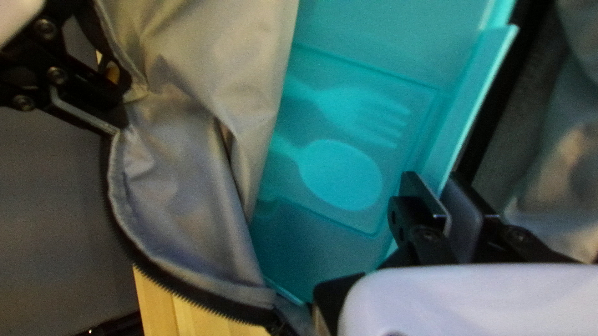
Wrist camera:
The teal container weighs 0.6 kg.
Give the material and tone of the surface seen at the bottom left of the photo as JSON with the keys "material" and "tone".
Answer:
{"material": "wood", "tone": "light"}
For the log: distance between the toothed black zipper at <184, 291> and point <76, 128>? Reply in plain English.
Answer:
Roughly 51 cm.
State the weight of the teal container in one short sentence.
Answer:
The teal container weighs 0.6 kg.
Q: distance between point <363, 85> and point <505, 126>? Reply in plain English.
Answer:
~12 cm
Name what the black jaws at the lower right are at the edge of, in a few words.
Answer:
a teal plastic container
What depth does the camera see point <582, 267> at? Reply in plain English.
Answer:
8 cm.
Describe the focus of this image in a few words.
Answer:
soft and slightly blurry
